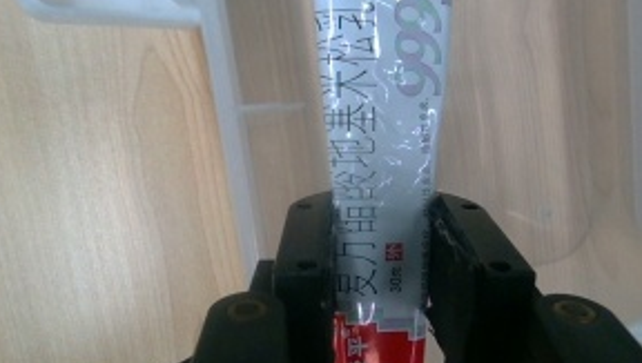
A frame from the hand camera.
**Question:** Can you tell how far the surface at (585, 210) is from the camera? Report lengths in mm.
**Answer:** 256

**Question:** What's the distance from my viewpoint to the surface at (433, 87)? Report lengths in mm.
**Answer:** 89

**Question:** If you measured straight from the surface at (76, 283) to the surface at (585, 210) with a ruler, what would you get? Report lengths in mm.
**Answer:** 257

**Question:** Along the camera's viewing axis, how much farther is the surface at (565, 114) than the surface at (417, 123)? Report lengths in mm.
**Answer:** 160

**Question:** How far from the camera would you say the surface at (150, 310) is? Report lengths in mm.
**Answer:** 224

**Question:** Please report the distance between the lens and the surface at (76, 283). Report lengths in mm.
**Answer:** 218

